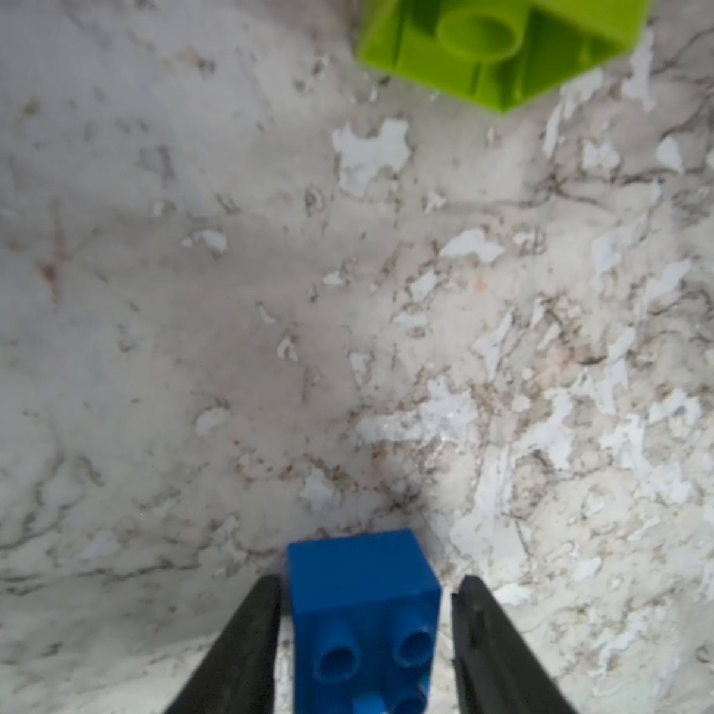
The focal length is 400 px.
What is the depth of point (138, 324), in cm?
7.4
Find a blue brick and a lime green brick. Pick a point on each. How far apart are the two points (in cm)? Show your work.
Blue brick: at (365, 583), depth: about 8.5 cm
Lime green brick: at (487, 50), depth: about 6.2 cm
Gap across the image: about 9.1 cm
Depth gap = 8.5 - 6.2 = 2.3 cm
Straight-line distance = sqrt(gap across the image^2 + depth gap^2) = sqrt(9.1^2 + 2.3^2) = 9.4 cm
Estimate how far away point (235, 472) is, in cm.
8.7
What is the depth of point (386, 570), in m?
0.088
